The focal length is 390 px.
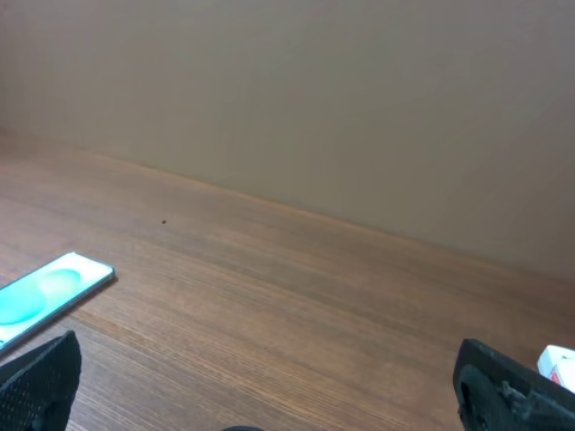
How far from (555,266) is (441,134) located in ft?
0.810

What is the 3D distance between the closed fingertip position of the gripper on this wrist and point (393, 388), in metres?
0.284

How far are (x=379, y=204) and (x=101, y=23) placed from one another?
57.5cm

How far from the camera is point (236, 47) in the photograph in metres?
0.603

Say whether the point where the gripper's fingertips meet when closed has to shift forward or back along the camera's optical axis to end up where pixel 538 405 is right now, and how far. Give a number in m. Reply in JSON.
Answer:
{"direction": "back", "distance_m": 0.026}

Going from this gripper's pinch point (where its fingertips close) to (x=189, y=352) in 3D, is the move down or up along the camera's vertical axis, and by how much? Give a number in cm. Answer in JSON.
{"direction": "down", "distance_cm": 8.6}

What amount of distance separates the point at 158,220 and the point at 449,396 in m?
0.416

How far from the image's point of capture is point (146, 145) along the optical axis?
0.726 metres

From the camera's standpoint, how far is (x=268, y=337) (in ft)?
1.216

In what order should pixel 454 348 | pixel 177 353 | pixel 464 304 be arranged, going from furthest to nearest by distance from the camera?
pixel 464 304 > pixel 454 348 > pixel 177 353

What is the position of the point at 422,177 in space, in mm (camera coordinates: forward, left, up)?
(580, -197, 56)

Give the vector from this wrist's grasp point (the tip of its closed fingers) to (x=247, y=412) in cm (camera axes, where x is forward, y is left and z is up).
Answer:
(19.7, 2.6, -11.5)

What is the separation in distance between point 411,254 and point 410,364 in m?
0.231

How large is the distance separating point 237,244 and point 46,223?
0.839 feet

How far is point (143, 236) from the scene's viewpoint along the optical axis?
1.661ft

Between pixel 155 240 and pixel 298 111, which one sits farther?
pixel 298 111

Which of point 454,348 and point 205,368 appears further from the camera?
point 454,348

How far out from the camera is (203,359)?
33.3 cm

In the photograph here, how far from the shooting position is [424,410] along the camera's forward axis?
0.322m

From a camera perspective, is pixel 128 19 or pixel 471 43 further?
pixel 128 19

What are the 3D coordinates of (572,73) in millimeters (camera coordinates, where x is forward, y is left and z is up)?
(481, -342, 171)

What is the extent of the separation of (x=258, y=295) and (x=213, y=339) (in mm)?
85

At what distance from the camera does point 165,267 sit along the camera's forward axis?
44.8 centimetres

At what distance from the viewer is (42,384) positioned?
7.7 cm

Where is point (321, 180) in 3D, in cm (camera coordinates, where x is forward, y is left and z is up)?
(63.3, -5.4, 5.7)

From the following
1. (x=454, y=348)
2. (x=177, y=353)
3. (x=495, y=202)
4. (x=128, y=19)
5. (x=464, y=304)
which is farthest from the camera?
(x=128, y=19)

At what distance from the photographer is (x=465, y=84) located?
521 millimetres
